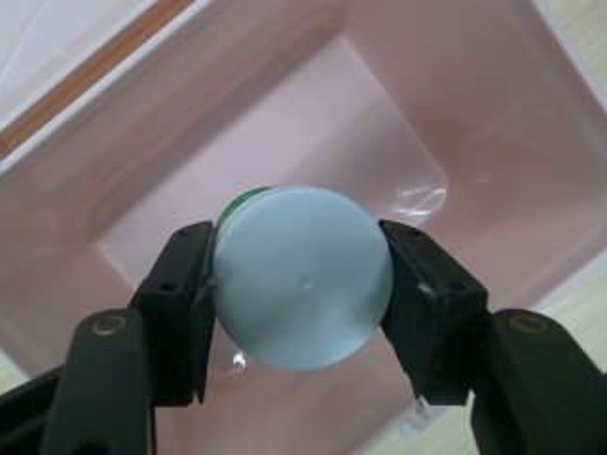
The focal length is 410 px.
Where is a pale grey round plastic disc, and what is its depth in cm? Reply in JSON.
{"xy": [302, 253], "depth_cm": 9.0}
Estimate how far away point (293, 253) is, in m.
0.090
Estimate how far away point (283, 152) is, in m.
0.259
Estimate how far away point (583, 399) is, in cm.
5.3
